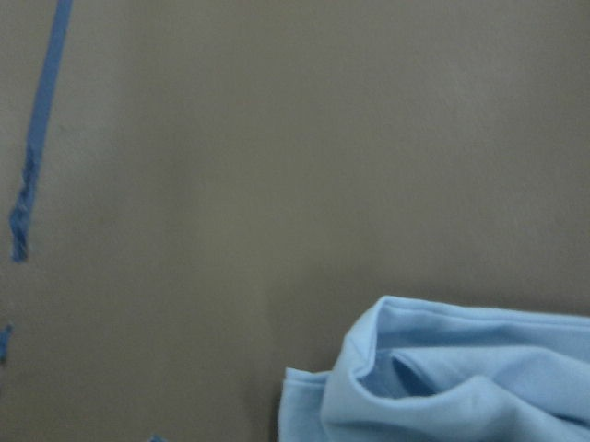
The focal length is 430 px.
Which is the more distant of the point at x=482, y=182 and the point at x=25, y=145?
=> the point at x=25, y=145
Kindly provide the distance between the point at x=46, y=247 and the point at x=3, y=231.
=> approximately 29 mm
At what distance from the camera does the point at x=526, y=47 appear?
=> approximately 248 mm
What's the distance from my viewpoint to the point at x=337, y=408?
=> approximately 174 mm
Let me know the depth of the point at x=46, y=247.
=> approximately 226 mm
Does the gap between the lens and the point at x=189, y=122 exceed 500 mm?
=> no
